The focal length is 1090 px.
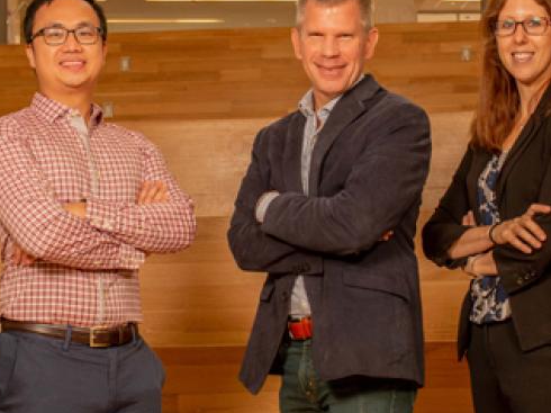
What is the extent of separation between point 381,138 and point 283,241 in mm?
238

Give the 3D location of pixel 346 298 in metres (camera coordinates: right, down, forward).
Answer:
(0.12, 0.15, 1.78)

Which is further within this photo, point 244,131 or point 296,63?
point 296,63

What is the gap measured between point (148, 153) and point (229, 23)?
14.4m

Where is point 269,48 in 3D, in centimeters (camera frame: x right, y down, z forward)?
(-3, -90, 628)

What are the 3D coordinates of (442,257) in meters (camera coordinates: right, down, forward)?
(0.32, 0.10, 2.09)

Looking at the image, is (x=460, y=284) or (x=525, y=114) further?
(x=460, y=284)

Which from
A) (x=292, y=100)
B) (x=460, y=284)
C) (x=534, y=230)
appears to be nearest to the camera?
(x=534, y=230)

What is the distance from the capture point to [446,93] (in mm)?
5555

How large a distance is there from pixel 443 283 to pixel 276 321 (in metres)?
1.47

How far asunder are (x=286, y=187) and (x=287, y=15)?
14148 mm

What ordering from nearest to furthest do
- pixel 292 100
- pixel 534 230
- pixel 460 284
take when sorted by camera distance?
pixel 534 230
pixel 460 284
pixel 292 100

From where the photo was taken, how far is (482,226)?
200cm

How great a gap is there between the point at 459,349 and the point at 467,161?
373 millimetres

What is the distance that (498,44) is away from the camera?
6.54 feet

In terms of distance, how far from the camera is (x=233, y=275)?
3291 mm

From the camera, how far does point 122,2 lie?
14.9 metres

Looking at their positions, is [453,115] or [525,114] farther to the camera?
[453,115]

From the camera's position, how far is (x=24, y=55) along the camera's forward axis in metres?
6.25

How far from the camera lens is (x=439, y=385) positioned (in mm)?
3030

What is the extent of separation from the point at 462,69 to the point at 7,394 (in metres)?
4.49

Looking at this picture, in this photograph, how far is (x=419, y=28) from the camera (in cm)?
642

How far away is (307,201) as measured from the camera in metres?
1.80
